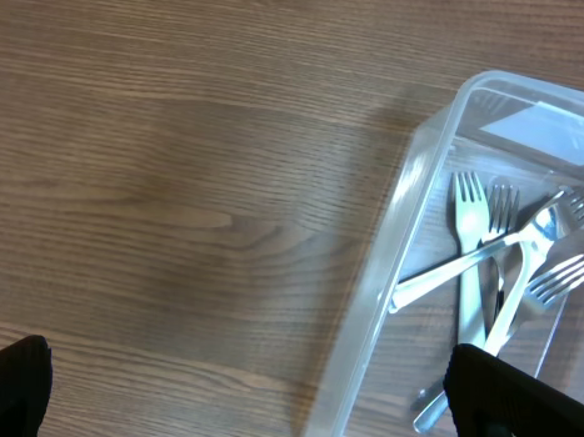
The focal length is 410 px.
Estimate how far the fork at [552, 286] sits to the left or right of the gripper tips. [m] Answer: right by 0.245 metres
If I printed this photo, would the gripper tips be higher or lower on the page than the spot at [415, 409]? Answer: higher
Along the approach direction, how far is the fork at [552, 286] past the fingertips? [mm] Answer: about 198 millimetres
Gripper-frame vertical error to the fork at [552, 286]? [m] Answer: down by 0.125 metres
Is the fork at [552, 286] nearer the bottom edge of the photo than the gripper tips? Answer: no
